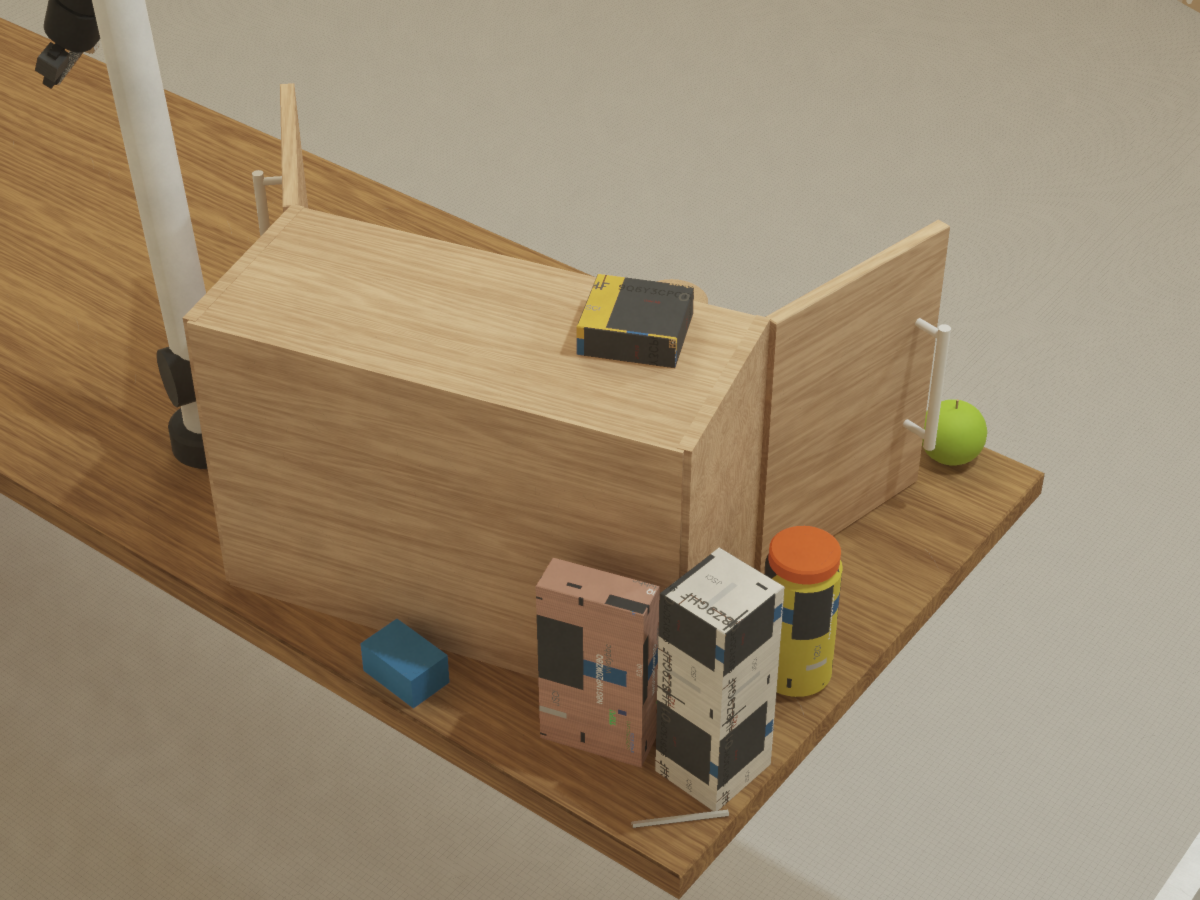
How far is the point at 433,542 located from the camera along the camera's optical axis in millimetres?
1722

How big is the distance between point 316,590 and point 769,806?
1092 mm

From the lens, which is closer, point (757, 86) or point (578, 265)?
point (578, 265)

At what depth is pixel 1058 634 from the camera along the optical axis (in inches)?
117.47

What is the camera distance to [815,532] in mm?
1698

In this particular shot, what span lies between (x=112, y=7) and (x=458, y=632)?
615 millimetres

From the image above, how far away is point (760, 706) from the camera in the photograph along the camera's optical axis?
1.63 meters

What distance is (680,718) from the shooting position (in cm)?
162.8

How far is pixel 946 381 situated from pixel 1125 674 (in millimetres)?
700

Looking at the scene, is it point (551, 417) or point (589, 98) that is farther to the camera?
point (589, 98)

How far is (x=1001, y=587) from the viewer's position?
3060 millimetres

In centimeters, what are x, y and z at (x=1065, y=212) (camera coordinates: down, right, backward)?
(-44.7, 87.6, -383.4)

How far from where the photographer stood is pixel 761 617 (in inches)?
61.49

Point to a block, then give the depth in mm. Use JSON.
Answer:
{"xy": [405, 663], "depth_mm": 1744}

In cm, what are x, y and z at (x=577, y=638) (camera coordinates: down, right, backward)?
(15.1, -1.8, -162.8)

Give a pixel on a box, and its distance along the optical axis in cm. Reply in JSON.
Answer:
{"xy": [635, 320], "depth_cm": 162.7}

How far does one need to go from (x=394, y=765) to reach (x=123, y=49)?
1.30 m

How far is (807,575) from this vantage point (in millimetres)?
1662

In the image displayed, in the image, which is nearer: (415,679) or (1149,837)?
(415,679)
